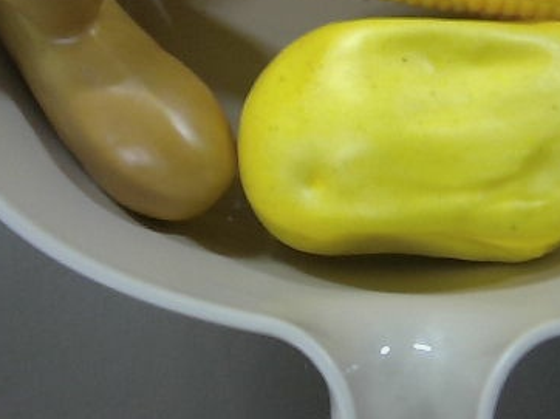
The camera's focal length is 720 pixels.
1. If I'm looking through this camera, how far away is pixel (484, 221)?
6.1 in.
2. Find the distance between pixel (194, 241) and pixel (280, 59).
1.9 in.
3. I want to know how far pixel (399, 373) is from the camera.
5.5 in.
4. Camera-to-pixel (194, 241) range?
6.9 in.
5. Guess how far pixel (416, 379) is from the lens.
5.5 in.
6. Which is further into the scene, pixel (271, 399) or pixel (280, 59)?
Pixel (271, 399).
